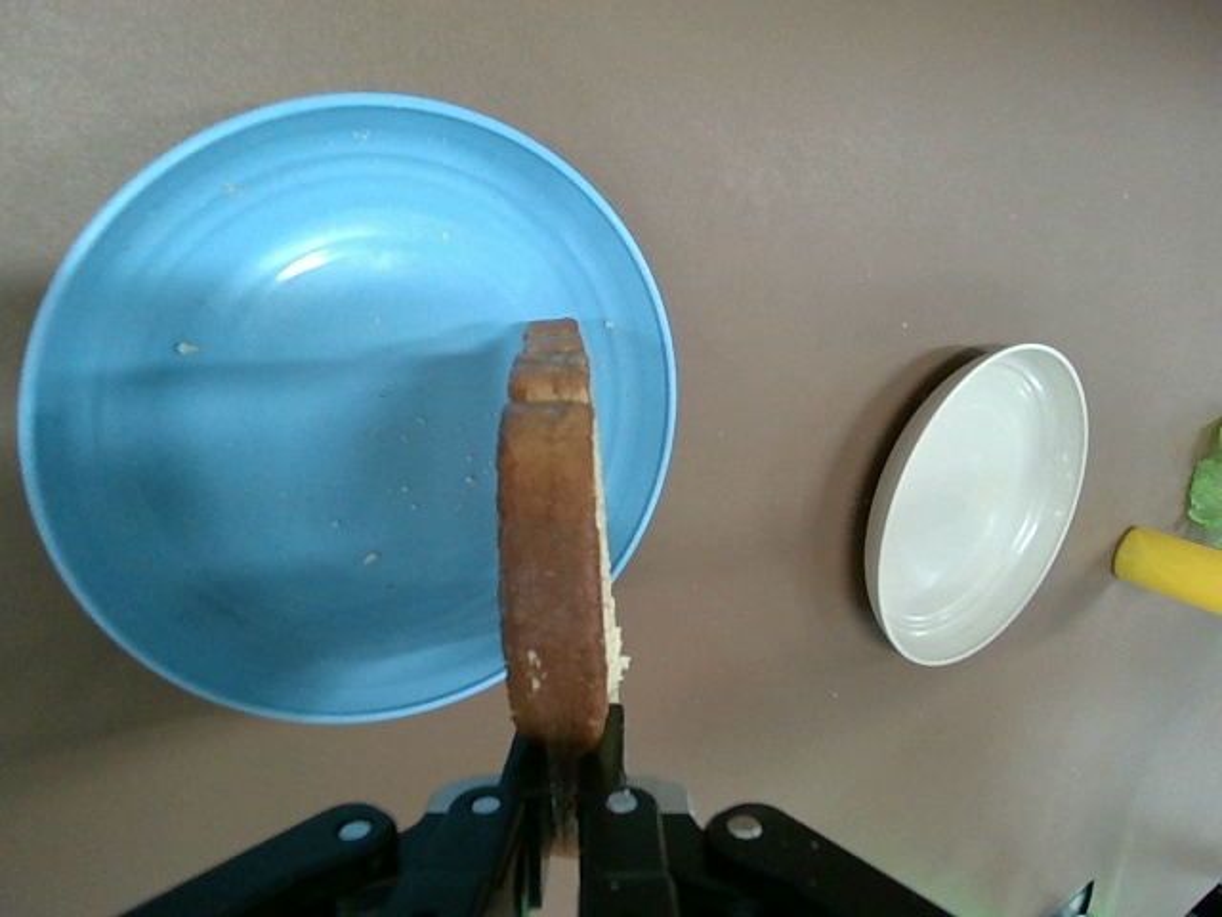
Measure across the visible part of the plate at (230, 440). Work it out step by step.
Real size: about 19.1 cm
Edges: (95, 622), (593, 187)
Apparent size = sqrt((593 - 95)^2 + (622 - 187)^2) = 661 px
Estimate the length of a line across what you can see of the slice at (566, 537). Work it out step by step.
Real size: about 1.8 cm
Edges: (499, 543), (604, 535)
Apparent size = sqrt((604 - 499)^2 + (543 - 535)^2) = 105 px
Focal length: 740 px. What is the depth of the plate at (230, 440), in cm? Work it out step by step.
Distance from the camera = focal length * real size / apparent size = 740 * 19.1 / 661 = 21.4 cm
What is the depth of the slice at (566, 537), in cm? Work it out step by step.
Distance from the camera = focal length * real size / apparent size = 740 * 1.8 / 105 = 12.7 cm
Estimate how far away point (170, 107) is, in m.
0.20
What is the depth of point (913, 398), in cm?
41.0
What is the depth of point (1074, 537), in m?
0.57
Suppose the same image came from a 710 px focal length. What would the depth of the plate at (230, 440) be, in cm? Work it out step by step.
Distance from the camera = focal length * real size / apparent size = 710 * 19.1 / 661 = 20.5 cm
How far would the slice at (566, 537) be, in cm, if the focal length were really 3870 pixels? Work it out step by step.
Distance from the camera = focal length * real size / apparent size = 3870 * 1.8 / 105 = 66.3 cm
